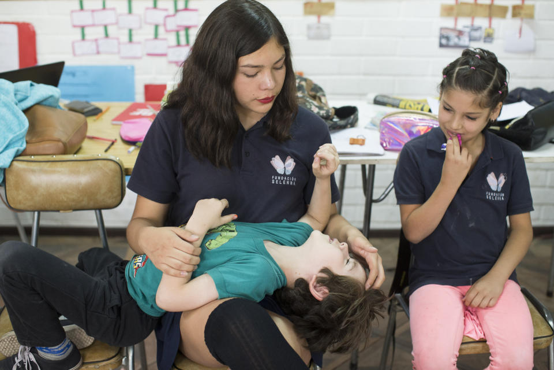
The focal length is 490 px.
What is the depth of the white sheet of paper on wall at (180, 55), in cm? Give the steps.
Edge pixels: (167, 49), (190, 49)
Physical span ~ 13.4 cm
Span in pixels = 190 - 167 = 23 px
Depth = focal length * physical span / span in pixels = 490 * 13.4 / 23 = 285.5 cm
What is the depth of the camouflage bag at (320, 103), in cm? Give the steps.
Edge pixels: (295, 86), (356, 123)
Physical span ~ 31.1 cm
Span in pixels = sqrt((356 - 295)**2 + (123 - 86)**2) = 71 px
Depth = focal length * physical span / span in pixels = 490 * 31.1 / 71 = 214.6 cm
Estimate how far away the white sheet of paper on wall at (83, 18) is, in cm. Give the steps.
Edge pixels: (70, 18), (93, 18)
Physical span ~ 13.2 cm
Span in pixels = 93 - 70 = 23 px
Depth = focal length * physical span / span in pixels = 490 * 13.2 / 23 = 281.2 cm
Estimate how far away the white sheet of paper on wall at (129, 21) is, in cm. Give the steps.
Edge pixels: (117, 21), (141, 21)
Physical span ~ 13.6 cm
Span in pixels = 141 - 117 = 24 px
Depth = focal length * physical span / span in pixels = 490 * 13.6 / 24 = 277.7 cm
